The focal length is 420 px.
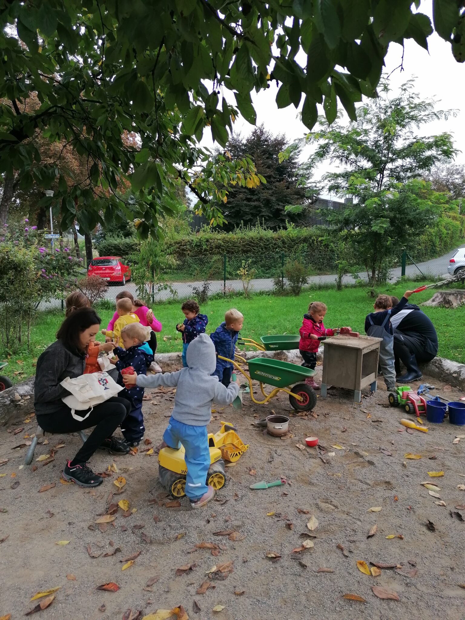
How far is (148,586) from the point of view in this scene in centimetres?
229

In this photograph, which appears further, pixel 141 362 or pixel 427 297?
pixel 427 297

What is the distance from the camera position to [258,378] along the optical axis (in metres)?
4.71

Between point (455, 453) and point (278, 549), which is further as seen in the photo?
point (455, 453)

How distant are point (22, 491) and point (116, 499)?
2.55 ft

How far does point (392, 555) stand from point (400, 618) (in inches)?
17.8

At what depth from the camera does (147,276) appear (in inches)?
460

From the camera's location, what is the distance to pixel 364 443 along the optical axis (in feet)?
13.2

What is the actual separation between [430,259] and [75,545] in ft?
82.6

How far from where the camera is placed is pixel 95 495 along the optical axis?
3.17 meters

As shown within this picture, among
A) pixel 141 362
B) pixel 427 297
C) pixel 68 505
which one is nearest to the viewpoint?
pixel 68 505

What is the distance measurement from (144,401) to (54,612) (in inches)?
121

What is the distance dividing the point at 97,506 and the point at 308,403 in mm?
2521

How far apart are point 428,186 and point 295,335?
8.72m

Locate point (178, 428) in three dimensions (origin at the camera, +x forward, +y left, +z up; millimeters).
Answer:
(2959, 380, -834)

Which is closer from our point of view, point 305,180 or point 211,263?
point 305,180

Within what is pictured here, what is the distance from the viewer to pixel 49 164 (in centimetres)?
332

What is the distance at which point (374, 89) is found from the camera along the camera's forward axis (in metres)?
1.57

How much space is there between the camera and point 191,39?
1500 mm

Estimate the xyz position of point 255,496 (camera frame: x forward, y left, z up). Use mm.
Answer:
(3150, -173, -1398)

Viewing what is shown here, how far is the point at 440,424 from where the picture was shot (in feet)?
14.8

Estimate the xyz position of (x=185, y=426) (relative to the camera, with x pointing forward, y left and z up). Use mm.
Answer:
(2938, 327, -813)

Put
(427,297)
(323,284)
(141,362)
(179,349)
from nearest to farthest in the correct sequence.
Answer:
(141,362) → (179,349) → (427,297) → (323,284)
